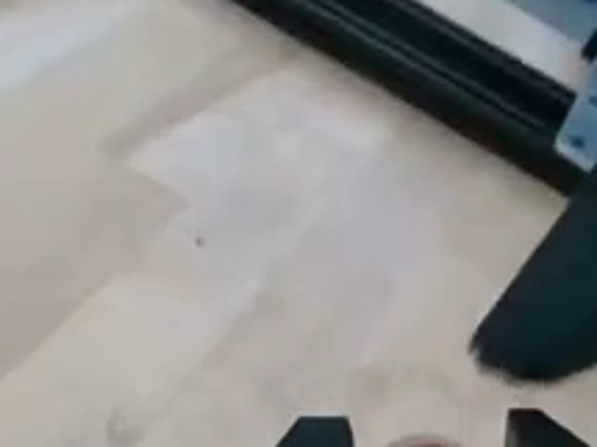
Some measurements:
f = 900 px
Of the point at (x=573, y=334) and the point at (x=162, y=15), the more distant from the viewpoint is the point at (x=162, y=15).
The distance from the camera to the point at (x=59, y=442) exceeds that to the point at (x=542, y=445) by 188 mm.
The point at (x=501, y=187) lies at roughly 453 mm from the camera.
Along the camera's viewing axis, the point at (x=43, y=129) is 380 mm out.
